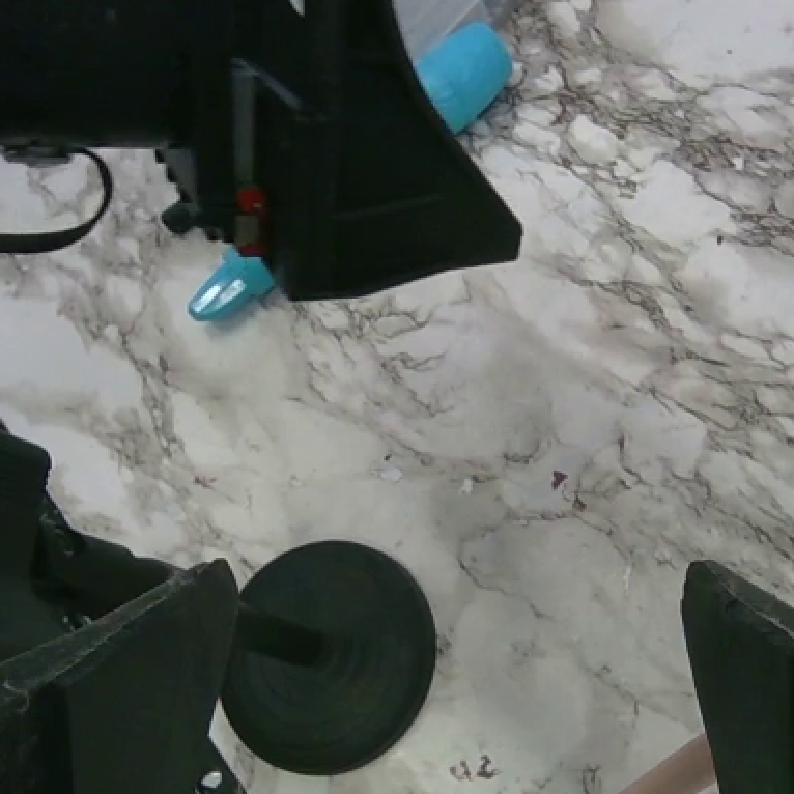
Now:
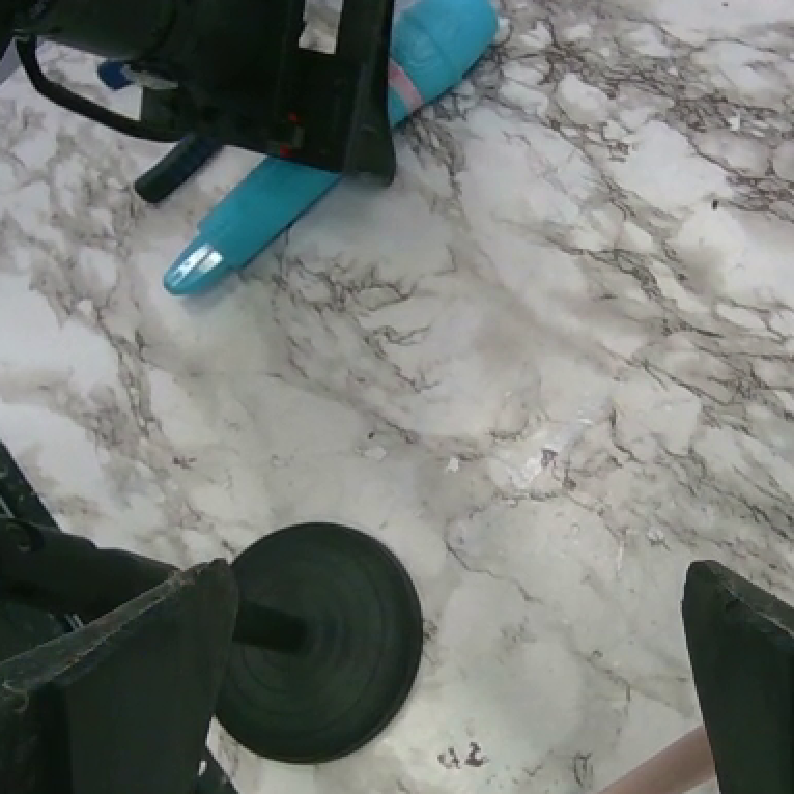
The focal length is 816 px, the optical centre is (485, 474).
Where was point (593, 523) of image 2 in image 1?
[602, 543]
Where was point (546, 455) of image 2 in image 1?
[556, 477]
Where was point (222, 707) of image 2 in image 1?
[239, 719]
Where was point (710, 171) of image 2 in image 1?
[715, 207]
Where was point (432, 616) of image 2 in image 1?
[445, 632]
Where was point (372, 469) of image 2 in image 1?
[388, 490]
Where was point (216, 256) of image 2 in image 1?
[239, 283]
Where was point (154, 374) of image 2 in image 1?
[177, 397]
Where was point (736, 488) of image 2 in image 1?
[740, 510]
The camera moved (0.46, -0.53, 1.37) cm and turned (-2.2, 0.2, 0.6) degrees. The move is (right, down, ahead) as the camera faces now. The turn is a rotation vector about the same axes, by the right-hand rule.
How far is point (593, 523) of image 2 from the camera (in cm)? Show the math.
Match in image 1: (602, 543)
Lens distortion: small
Without the rotation = (602, 543) rotated by (2.2, -0.2, -0.6) degrees = (599, 510)
Disparity in y = 510 − 523 = -13 px
Pixels from centre = 510 − 474 = 36 px
Depth = (focal length × move down − pixels from centre × move ahead) / disparity = (816 × (-0.53) − 36 × 1.37) / (-13) = (-432.48 − 49.32) / (-13) = -481.8 / (-13) = 37.1 cm
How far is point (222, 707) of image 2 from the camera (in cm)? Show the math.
Match in image 1: (239, 719)
Lens distortion: small
Without the rotation = (239, 719) rotated by (2.2, -0.2, -0.6) degrees = (241, 688)
Disparity in x = 241 − 222 = 19 px
Pixels from centre = 241 − 485 = -244 px
Depth = (focal length × move right − pixels from centre × move ahead) / disparity = (816 × 0.46 − (-244) × 1.37) / 19 = (375.36 − (-334.28)) / 19 = 709.64 / 19 = 37.3 cm
